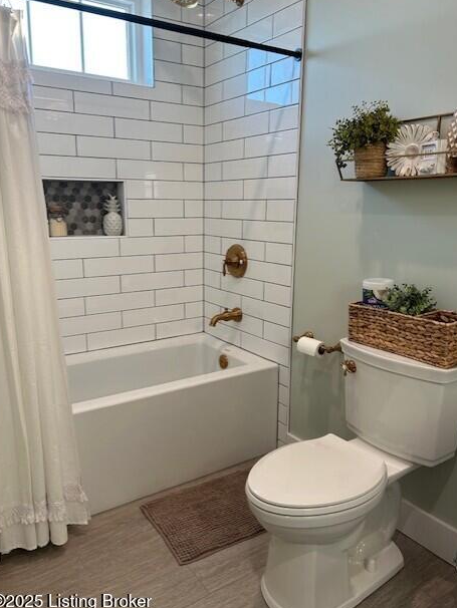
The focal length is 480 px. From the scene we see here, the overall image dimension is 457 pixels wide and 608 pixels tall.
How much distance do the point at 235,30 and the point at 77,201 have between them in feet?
4.15

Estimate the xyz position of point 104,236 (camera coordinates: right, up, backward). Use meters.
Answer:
(-0.70, 0.38, -2.71)

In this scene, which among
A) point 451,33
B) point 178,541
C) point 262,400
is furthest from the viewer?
point 262,400

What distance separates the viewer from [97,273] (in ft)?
8.89

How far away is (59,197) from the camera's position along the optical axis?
2.67 metres

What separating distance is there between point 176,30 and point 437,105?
101cm

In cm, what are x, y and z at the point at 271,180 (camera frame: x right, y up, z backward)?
(22, 63, -244)

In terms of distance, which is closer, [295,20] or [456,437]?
[456,437]

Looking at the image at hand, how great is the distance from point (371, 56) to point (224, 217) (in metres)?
1.19

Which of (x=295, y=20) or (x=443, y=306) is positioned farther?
(x=295, y=20)

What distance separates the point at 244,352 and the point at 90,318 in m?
0.90

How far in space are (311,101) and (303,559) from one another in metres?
1.87

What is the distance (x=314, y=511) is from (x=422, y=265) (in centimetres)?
98

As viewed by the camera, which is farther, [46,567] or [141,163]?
[141,163]

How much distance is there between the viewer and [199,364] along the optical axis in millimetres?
3034

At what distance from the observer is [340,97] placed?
205 centimetres

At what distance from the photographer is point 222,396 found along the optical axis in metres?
2.41

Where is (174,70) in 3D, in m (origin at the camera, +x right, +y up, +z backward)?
(-0.31, 1.34, -2.74)

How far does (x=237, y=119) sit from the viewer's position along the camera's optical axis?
2.62m

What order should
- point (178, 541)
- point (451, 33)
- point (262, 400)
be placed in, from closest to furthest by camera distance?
point (451, 33) → point (178, 541) → point (262, 400)

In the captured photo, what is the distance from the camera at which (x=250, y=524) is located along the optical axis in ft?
6.81

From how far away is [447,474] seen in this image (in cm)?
182

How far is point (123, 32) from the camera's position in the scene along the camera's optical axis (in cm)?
273
